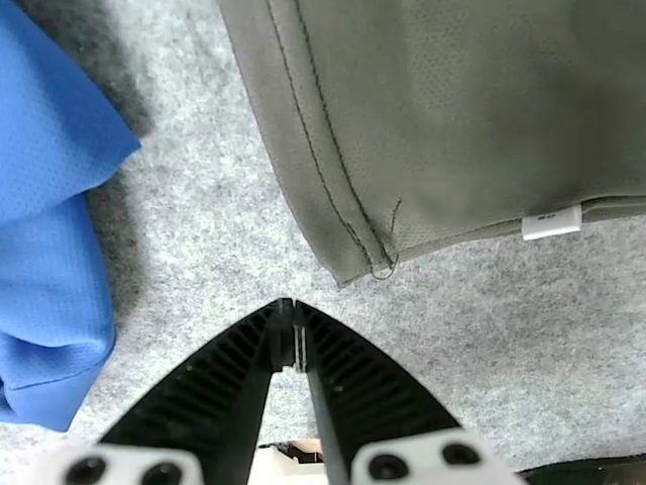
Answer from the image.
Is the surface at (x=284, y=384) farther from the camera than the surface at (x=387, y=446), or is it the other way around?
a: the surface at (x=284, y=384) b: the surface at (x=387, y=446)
a
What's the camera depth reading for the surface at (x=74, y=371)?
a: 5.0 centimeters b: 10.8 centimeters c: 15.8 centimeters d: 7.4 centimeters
c
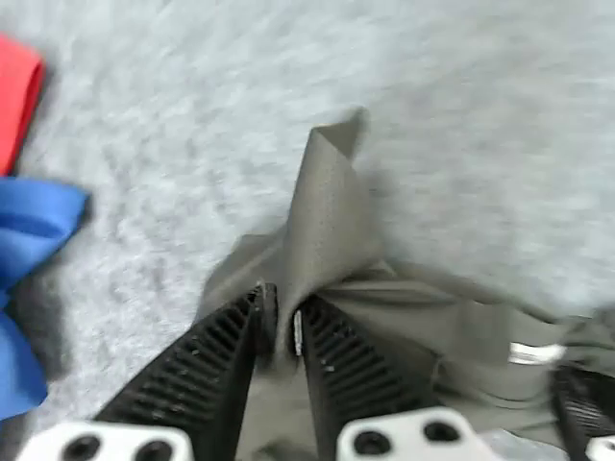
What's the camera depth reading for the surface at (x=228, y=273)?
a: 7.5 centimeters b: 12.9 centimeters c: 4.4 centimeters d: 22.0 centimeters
d
